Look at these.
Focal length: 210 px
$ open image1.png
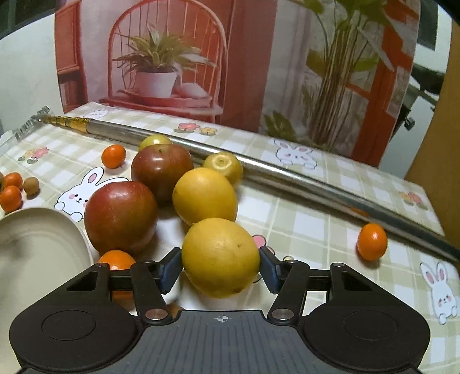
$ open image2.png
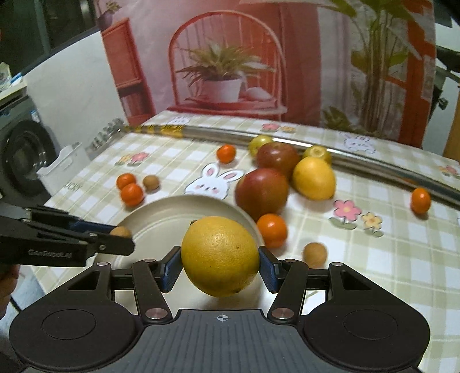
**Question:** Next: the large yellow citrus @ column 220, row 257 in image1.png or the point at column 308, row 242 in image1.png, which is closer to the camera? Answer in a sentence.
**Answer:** The nearer to the camera, of the large yellow citrus @ column 220, row 257 in image1.png and the point at column 308, row 242 in image1.png, is the large yellow citrus @ column 220, row 257 in image1.png.

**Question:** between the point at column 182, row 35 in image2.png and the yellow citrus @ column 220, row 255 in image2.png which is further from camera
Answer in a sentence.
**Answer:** For the point at column 182, row 35 in image2.png versus the yellow citrus @ column 220, row 255 in image2.png, the deeper object is the point at column 182, row 35 in image2.png.

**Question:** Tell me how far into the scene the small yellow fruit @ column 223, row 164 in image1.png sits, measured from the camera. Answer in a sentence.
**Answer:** The small yellow fruit @ column 223, row 164 in image1.png is at a depth of 22.5 cm.

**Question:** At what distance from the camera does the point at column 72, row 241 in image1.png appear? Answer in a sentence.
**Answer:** The point at column 72, row 241 in image1.png has a depth from the camera of 16.5 cm.

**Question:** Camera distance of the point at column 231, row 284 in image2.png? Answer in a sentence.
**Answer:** The point at column 231, row 284 in image2.png appears at a camera distance of 11.6 cm.

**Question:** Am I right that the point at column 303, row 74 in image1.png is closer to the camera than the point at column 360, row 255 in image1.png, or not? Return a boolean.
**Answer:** false

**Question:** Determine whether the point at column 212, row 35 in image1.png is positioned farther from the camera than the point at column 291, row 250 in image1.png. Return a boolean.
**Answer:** true

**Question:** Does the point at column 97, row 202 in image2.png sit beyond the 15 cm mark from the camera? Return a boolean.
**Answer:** true

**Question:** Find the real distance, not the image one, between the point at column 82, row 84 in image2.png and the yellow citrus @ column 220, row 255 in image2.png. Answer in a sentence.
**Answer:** A string stretched from the point at column 82, row 84 in image2.png to the yellow citrus @ column 220, row 255 in image2.png would measure 148.9 cm.

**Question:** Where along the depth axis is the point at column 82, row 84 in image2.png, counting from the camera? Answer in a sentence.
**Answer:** Looking through the camera, the point at column 82, row 84 in image2.png is about 102.3 cm away.

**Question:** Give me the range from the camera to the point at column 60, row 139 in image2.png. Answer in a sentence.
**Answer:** The depth of the point at column 60, row 139 in image2.png is 119.2 cm.

